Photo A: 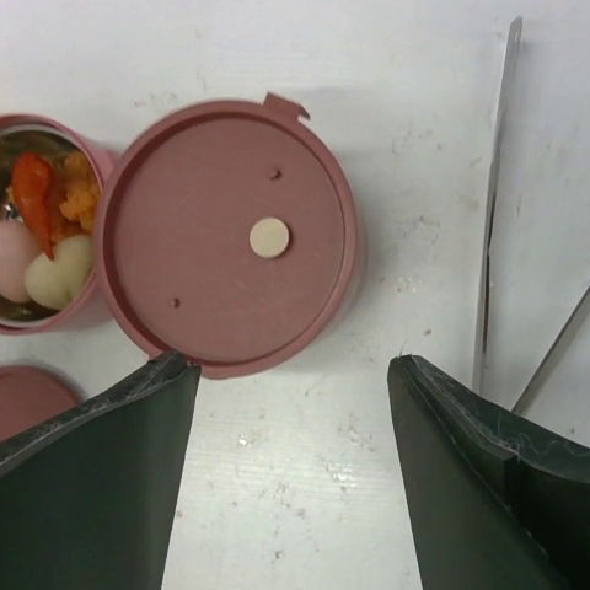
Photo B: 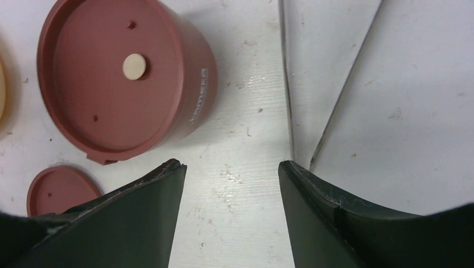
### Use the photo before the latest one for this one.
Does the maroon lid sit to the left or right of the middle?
left

